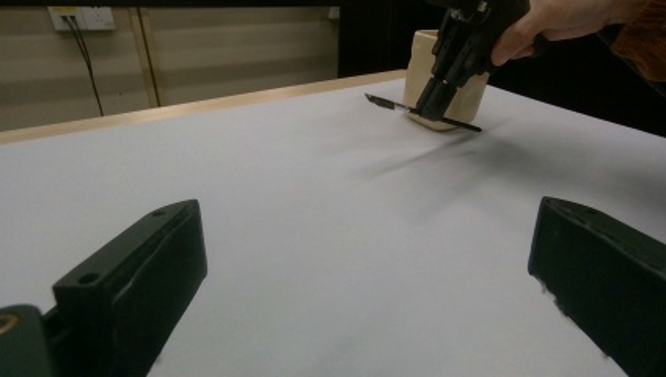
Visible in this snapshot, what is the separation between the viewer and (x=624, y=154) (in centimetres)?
42.8

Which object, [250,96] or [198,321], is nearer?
[198,321]

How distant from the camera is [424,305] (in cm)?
21.4

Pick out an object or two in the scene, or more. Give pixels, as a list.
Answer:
- pale beige cup (428, 71)

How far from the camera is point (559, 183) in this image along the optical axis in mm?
357

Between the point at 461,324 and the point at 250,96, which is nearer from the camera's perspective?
the point at 461,324

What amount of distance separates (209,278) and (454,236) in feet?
0.608

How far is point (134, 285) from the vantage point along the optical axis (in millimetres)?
61

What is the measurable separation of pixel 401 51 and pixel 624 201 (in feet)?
4.245

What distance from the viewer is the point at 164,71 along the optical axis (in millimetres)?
1389

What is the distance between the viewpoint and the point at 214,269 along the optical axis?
225 millimetres

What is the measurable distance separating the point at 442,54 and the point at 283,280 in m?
0.265

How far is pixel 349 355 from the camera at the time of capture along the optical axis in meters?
0.183

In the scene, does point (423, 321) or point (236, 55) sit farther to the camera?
point (236, 55)

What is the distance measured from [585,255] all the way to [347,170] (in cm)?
27.6

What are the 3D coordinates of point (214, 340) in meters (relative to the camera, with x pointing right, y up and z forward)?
(-0.065, -0.082, 0.184)

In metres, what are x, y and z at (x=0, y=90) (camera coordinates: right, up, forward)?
(-1.062, 0.316, 1.084)

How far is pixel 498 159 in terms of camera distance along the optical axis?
1.279 feet
